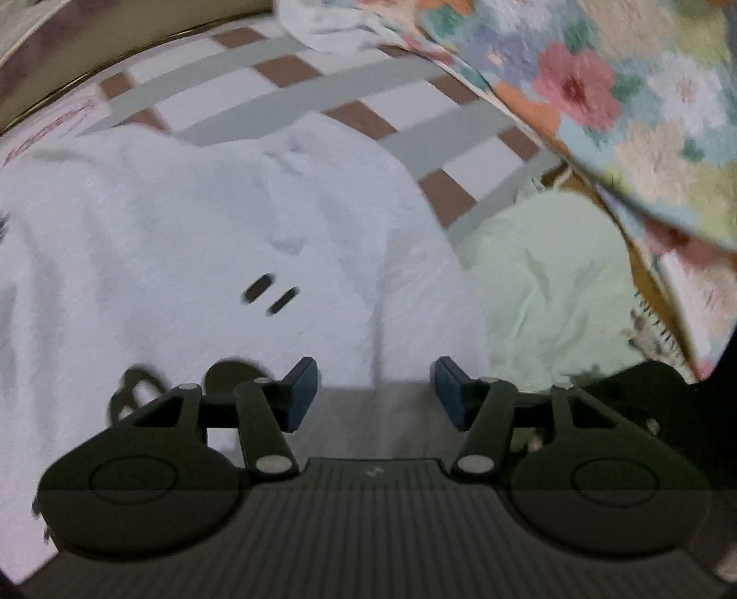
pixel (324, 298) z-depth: 25.3 centimetres.
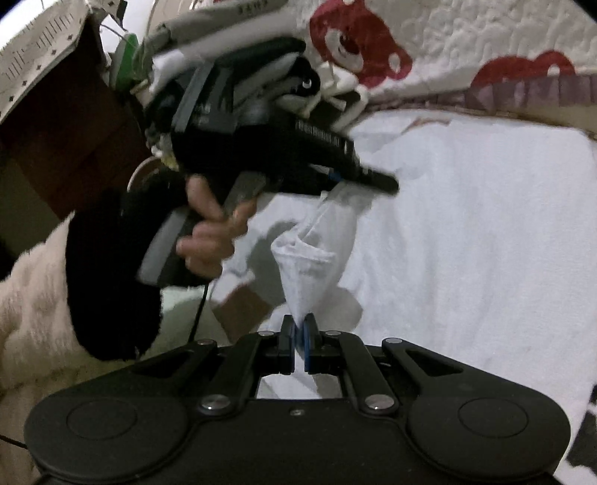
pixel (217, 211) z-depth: 18.3 centimetres.
